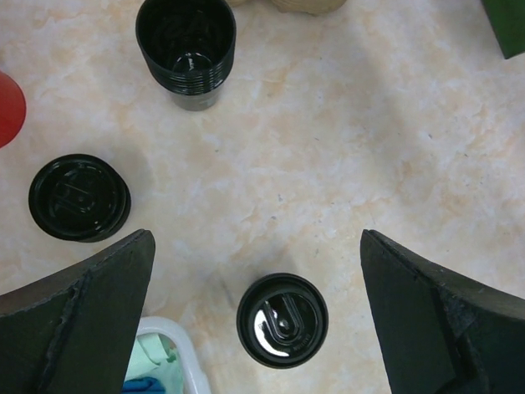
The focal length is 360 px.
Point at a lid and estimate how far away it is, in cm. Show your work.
Pixel: (79, 193)
Endpoints: (74, 240), (85, 155)
Apparent span = √((85 − 74)² + (240 − 155)²) = 86 px
Physical span ≈ 8.7 cm
Distance = focal length × physical span ÷ apparent span = 360 × 8.7 ÷ 86 = 36.4 cm
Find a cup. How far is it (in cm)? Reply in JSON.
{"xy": [184, 19], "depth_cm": 36.1}
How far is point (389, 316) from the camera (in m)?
0.117
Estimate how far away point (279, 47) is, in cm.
47.8
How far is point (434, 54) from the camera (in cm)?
50.1
